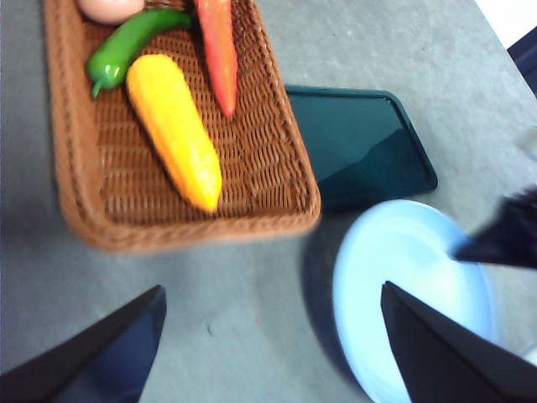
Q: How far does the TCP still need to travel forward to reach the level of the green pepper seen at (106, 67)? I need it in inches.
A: 8.8
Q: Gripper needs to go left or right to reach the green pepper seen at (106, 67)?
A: left
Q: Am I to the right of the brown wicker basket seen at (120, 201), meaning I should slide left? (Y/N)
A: Y
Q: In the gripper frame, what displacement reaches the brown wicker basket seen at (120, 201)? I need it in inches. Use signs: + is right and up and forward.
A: -4.8, -1.3, 6.8
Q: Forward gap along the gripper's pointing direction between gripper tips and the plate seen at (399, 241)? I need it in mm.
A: 284
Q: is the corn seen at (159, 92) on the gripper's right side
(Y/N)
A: N
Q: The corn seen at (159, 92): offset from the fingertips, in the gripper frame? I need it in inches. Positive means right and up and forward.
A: -3.6, 1.8, 8.3
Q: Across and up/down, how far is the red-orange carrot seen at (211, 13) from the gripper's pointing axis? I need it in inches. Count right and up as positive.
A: -2.4, 4.4
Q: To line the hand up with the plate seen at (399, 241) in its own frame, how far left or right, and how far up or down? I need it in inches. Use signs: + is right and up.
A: 5.5, -4.8
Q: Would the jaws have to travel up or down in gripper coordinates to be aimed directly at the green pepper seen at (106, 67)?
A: up
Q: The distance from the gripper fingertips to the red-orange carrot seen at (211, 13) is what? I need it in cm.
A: 33.0
